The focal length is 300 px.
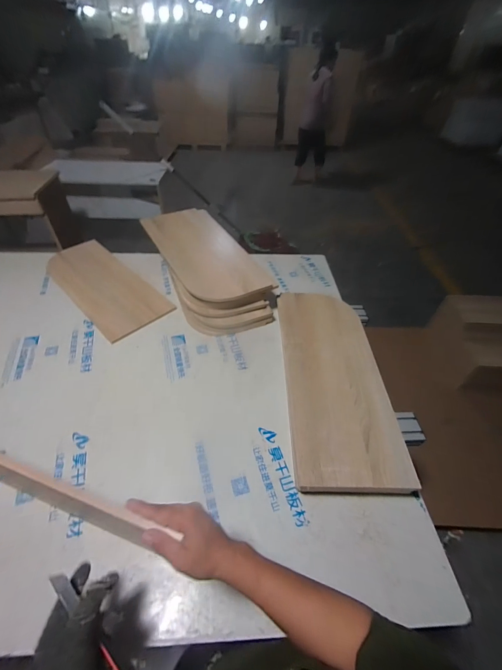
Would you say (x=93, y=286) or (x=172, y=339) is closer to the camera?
(x=172, y=339)

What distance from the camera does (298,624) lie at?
0.331 meters

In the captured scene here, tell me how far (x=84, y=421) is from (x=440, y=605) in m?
0.808

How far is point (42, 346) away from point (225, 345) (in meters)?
0.536

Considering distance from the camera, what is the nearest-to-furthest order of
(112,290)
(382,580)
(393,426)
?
(382,580) → (393,426) → (112,290)

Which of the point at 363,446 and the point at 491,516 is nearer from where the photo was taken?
the point at 363,446

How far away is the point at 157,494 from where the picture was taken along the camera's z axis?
2.025ft

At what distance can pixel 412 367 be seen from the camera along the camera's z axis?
182.9 centimetres

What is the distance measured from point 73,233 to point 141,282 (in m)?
1.102

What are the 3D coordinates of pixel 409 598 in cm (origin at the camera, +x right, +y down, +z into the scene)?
(28.2, 46.9, 52.6)

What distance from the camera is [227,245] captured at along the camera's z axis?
1.078 metres

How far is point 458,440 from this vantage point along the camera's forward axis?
5.111 ft

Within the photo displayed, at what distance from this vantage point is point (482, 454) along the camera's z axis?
1.444 meters

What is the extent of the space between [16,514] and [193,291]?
0.646 meters

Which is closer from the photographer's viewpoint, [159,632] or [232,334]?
[159,632]

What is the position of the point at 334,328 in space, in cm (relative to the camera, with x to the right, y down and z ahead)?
(24.6, -1.8, 86.6)

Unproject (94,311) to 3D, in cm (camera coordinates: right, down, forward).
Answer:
(-52.1, -7.7, 98.6)

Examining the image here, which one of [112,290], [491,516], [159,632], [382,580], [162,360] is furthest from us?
[491,516]

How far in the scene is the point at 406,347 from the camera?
1.862 meters

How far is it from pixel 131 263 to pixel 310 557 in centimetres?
110.4

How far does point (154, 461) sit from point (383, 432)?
513 mm

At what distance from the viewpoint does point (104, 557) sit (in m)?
0.536

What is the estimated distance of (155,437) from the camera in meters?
0.699
